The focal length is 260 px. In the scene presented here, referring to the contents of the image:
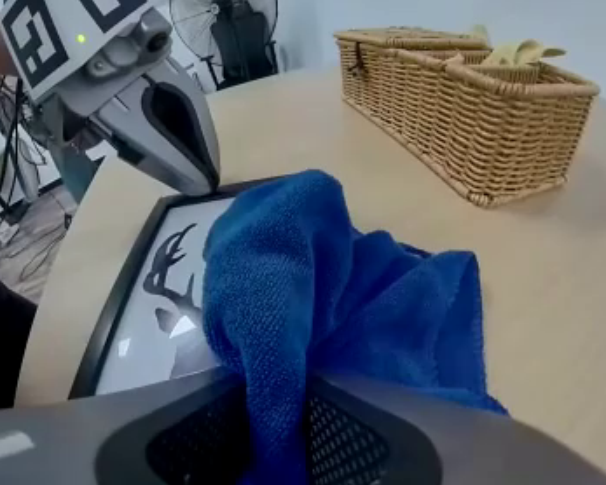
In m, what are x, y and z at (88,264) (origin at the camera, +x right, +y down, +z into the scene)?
(-0.191, 0.020, 0.193)

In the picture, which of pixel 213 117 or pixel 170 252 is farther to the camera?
pixel 213 117

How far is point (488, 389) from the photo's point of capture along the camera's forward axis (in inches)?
3.84

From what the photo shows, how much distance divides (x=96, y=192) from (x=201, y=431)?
1.188 feet

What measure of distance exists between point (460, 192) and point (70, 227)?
400 mm

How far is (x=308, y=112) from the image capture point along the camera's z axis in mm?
356

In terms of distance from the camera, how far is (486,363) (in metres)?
0.105

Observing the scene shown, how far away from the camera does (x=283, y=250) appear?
10.3 centimetres

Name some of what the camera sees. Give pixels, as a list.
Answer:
- blue microfibre cloth (339, 283)

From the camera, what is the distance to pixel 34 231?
1.806 meters

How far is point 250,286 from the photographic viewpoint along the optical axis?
0.096 m

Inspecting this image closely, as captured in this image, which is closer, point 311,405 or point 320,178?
point 311,405

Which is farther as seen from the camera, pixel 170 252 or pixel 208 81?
pixel 208 81

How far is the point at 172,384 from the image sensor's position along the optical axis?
0.078m

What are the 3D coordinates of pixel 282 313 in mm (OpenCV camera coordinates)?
(-7, 25, 92)

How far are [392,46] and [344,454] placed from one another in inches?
11.48

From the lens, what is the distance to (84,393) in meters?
0.103

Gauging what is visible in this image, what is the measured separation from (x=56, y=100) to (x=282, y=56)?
2.382 m
